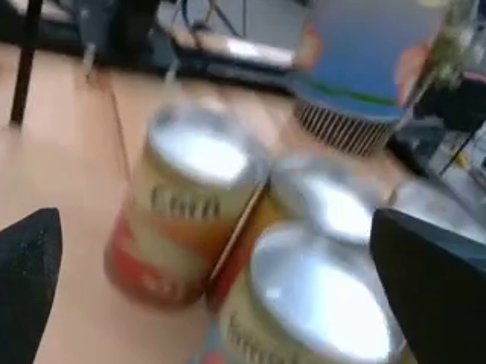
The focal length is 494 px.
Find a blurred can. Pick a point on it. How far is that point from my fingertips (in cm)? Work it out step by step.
Where the fingertips would meet: at (225, 224), depth ≈ 10.9 cm
Blurred can: at (185, 218), depth ≈ 24.5 cm
Ahead = object depth - fingertip depth = 24.5 - 10.9 = 13.6 cm
Right of the fingertips ≈ -0.7 cm
Down from the fingertips ≈ 2.0 cm
Distance = sqrt(ahead^2 + right^2 + down^2) = sqrt(13.6^2 + (-0.7)^2 + 2.0^2) = 13.8 cm
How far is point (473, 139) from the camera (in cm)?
314.1
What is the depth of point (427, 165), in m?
0.63
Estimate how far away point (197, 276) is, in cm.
27.2
